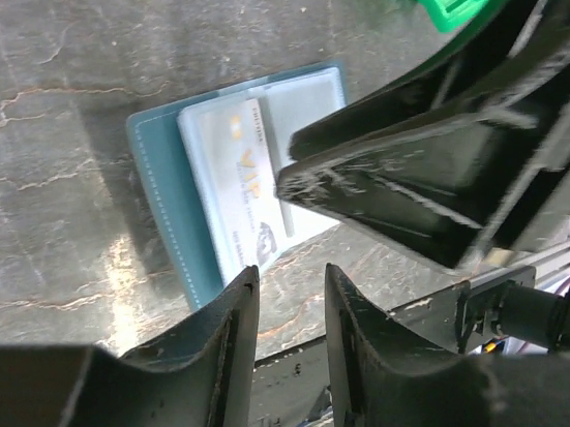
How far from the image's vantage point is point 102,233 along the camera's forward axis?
0.624 ft

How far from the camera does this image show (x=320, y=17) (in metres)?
0.254

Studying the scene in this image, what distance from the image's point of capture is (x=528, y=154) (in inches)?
5.05

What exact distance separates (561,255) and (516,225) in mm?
605

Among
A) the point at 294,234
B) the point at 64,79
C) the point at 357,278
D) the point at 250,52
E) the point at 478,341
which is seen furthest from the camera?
the point at 478,341

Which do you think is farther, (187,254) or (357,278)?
(357,278)

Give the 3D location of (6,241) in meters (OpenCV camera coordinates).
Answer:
(-0.114, 0.011, 0.167)

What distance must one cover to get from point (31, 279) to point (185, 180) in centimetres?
7.8

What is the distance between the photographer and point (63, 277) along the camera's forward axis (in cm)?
18.2

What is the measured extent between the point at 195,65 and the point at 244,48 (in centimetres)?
3.3

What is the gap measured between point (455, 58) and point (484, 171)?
49 mm

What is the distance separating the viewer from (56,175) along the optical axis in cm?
17.5

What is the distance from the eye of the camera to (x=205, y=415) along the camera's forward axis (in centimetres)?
5.7

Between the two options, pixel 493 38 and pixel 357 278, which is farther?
pixel 357 278

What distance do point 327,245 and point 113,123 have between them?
16.0cm

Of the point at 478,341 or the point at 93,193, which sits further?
the point at 478,341

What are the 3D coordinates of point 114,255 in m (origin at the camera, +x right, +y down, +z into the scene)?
(-0.082, 0.020, 0.195)

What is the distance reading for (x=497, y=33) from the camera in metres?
0.155

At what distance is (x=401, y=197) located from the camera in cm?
15.8

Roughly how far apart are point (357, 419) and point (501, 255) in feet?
0.363

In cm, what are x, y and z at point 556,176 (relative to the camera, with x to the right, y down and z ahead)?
(9.0, -1.2, 13.1)

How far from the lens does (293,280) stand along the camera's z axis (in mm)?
270

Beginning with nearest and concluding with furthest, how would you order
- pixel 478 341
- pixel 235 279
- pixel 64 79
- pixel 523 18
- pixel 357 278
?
pixel 235 279
pixel 523 18
pixel 64 79
pixel 357 278
pixel 478 341
